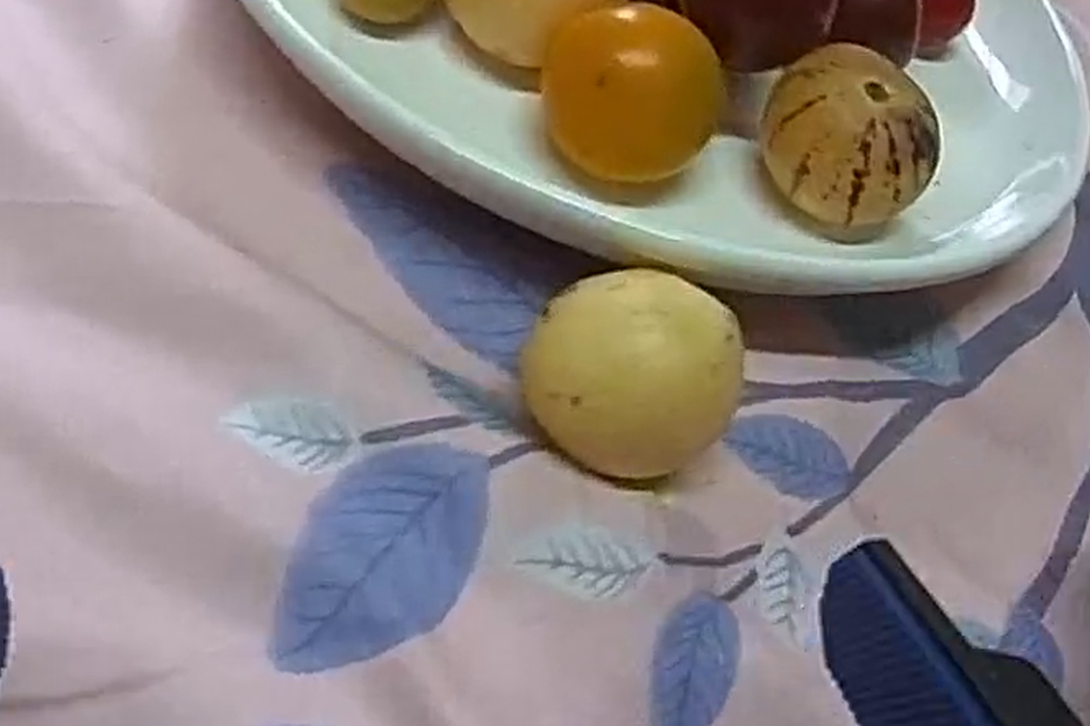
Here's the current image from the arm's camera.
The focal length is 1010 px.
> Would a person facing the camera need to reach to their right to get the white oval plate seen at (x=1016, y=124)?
no
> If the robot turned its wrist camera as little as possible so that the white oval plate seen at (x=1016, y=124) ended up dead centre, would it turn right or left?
right
